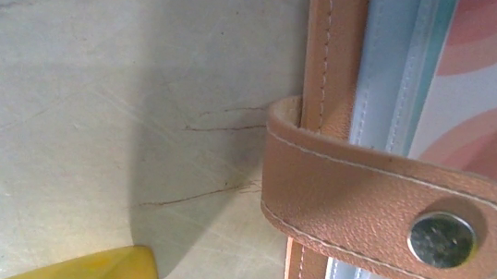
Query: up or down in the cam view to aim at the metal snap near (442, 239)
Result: Up.
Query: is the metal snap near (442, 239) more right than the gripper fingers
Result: Yes.
